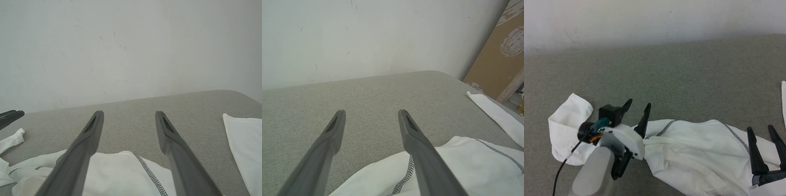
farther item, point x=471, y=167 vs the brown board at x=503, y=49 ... brown board at x=503, y=49
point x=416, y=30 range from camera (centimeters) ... 62.1
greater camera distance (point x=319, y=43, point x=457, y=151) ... point x=319, y=43
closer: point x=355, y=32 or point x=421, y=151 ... point x=421, y=151
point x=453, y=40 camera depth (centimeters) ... 80.9
